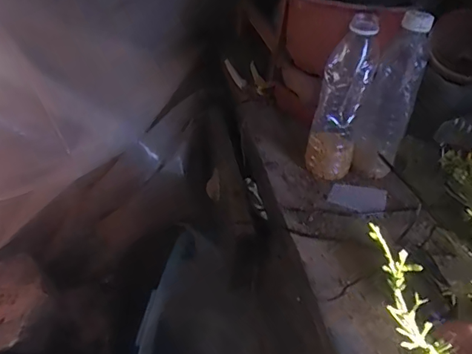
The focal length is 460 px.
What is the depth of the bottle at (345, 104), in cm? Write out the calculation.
Edge pixels: (365, 13), (321, 179)
Physical span ~ 21.0 cm
Span in the image = sqrt((365 - 321)**2 + (179 - 13)**2) = 172 px
Distance from the camera = focal length * physical span / span in the image = 460 * 21.0 / 172 = 56.2 cm
